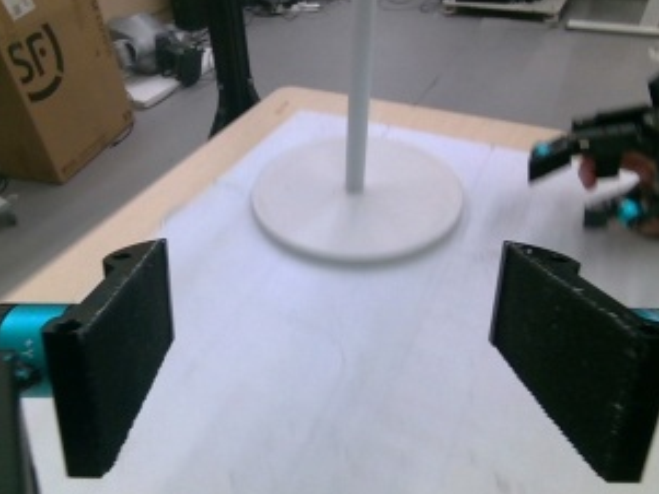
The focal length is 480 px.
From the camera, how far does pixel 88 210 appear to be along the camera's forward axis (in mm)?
1497

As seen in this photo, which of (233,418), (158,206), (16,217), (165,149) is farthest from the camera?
(165,149)

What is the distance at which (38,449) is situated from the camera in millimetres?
286

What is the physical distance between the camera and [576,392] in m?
0.083

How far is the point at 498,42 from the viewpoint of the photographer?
7.943ft

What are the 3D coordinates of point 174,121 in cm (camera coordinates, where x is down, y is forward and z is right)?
(-53.2, 195.6, -65.9)

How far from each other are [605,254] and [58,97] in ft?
5.546

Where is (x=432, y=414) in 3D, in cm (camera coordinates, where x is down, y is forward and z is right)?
(10.7, 31.1, 6.5)

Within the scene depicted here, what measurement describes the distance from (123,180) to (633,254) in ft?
5.192

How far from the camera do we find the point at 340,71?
88.65 inches

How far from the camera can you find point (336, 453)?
0.290 meters

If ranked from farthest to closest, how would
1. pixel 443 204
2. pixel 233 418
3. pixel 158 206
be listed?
pixel 158 206
pixel 443 204
pixel 233 418

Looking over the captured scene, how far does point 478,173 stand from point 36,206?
152.7cm

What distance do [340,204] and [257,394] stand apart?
209mm

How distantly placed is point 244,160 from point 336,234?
6.99 inches

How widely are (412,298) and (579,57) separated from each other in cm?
232.1

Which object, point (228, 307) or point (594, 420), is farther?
point (228, 307)

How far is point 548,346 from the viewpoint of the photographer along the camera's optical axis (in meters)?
0.091

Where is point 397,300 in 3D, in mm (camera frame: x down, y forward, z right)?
(43, 383, 53)

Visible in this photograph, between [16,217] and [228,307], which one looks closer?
[228,307]

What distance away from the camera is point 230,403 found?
0.314m

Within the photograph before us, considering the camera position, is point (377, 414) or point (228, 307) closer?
point (377, 414)

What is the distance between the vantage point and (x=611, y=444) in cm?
7.6
